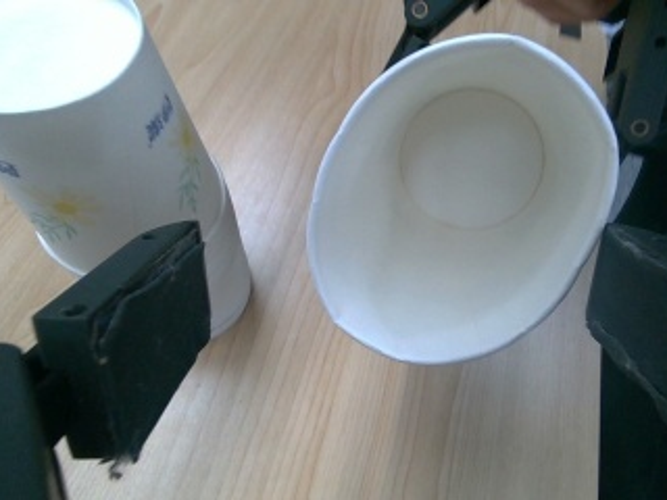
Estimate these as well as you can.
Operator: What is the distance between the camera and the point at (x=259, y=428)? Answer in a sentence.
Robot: It's 246 millimetres away.
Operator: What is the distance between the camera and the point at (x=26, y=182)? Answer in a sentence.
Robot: It's 129 millimetres away.
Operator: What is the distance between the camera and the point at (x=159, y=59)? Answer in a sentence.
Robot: It's 135 millimetres away.
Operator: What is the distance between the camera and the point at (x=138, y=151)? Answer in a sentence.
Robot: It's 133 millimetres away.
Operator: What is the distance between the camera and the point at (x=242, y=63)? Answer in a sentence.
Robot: It's 359 millimetres away.
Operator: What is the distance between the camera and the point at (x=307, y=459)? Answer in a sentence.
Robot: It's 241 millimetres away.
